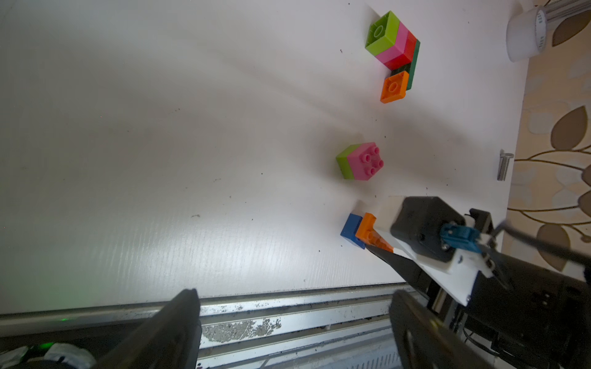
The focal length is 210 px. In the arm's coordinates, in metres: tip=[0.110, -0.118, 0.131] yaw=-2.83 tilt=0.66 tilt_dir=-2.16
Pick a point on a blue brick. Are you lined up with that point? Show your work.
Blue brick: at (354, 220)
Where the gripper would land, going straight down: (227, 231)
Error right in the picture ≈ 0.160 m
Error up in the picture ≈ -0.008 m (as if seen from straight overhead; perspective puts the point's pixel above the landing spot)
Picture right, in the arm's axes = (cos(yaw), sin(yaw)) = (cos(-2.83), sin(-2.83)) = (-0.952, -0.307)
Picture up, in the arm's axes = (-sin(yaw), cos(yaw)) = (0.307, -0.952)
Move = error right * picture right + error up * picture up = 0.160 * (-0.952, -0.307) + (-0.008) * (0.307, -0.952) = (-0.155, -0.042) m
Target = tip + move = (0.110, -0.118) + (-0.155, -0.042) = (-0.045, -0.160) m
Distance to move = sqrt((-0.155)^2 + (-0.042)^2) = 0.161 m
Lined up (within 0.02 m)? 0.161 >= 0.02, so no
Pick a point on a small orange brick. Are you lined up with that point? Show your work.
Small orange brick: at (395, 83)
Where the gripper would land, going straight down: (227, 231)
Error right in the picture ≈ 0.219 m
Error up in the picture ≈ 0.163 m
Picture right, in the arm's axes = (cos(yaw), sin(yaw)) = (cos(-2.83), sin(-2.83)) = (-0.952, -0.307)
Picture up, in the arm's axes = (-sin(yaw), cos(yaw)) = (0.307, -0.952)
Move = error right * picture right + error up * picture up = 0.219 * (-0.952, -0.307) + 0.163 * (0.307, -0.952) = (-0.158, -0.222) m
Target = tip + move = (0.110, -0.118) + (-0.158, -0.222) = (-0.048, -0.340) m
Distance to move = sqrt((-0.158)^2 + (-0.222)^2) = 0.272 m
Lined up (within 0.02 m)? 0.272 >= 0.02, so no
